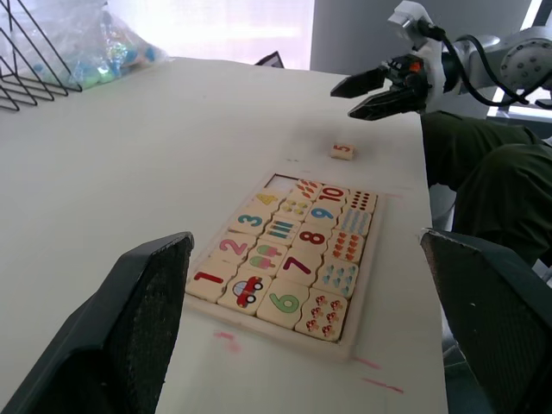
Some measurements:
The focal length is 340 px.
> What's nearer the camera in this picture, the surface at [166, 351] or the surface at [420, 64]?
surface at [166, 351]
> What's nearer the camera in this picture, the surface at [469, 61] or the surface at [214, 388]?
surface at [214, 388]
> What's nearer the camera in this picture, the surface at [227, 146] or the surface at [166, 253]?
surface at [166, 253]
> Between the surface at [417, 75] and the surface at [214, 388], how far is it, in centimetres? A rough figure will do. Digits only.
38
